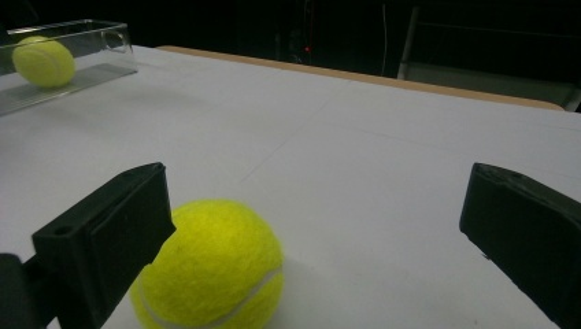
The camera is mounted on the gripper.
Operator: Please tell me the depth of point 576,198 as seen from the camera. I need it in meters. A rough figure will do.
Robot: 0.23 m
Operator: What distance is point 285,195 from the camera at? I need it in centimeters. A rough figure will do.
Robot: 23 cm
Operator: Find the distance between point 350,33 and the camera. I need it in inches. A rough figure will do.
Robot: 65 in
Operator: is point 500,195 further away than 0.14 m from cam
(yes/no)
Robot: No
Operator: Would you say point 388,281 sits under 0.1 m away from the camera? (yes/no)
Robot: No
